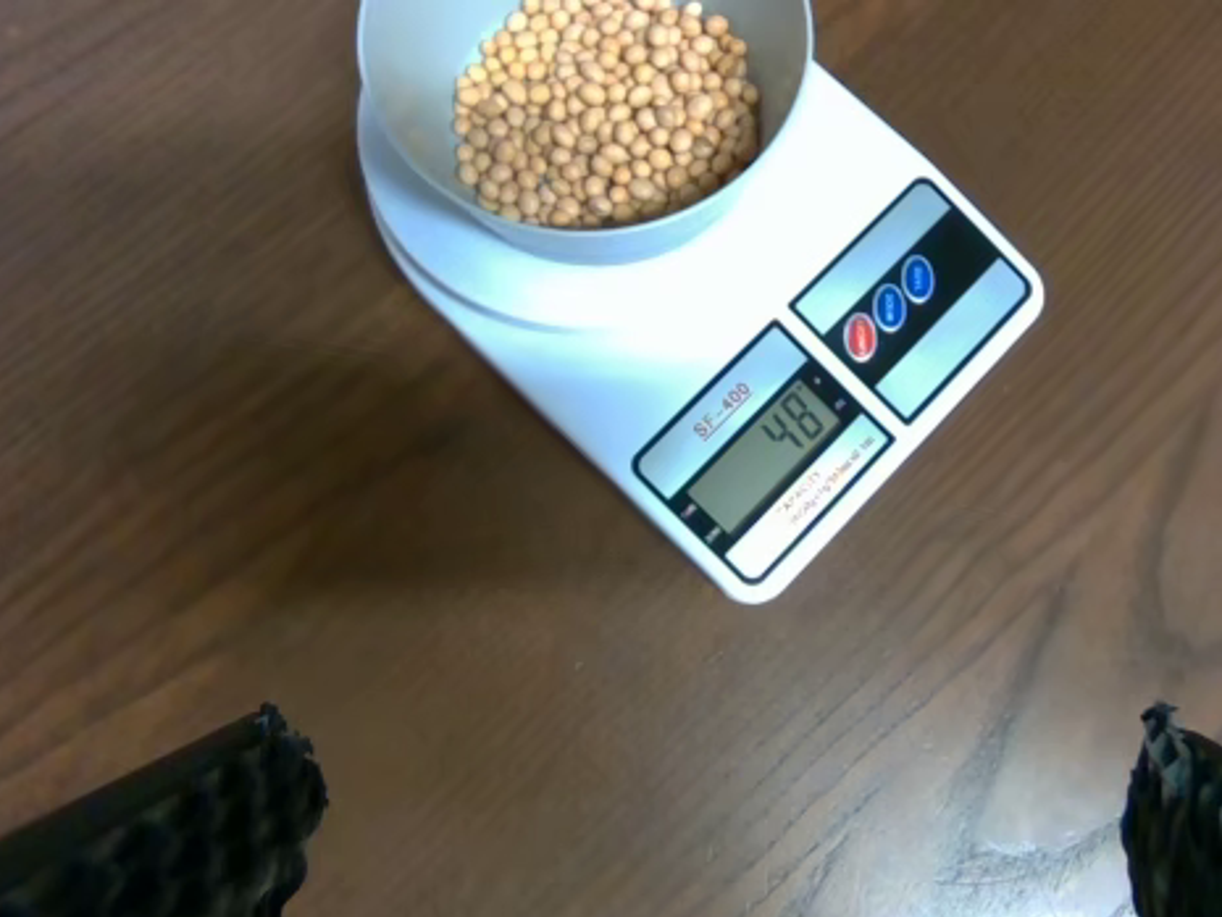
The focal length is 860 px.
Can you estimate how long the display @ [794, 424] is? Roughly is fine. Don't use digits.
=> Two inches.
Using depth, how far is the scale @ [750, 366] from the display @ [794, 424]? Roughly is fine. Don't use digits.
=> One inch.
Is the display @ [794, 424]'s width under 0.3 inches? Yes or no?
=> No.
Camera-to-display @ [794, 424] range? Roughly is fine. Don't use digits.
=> Eleven inches.
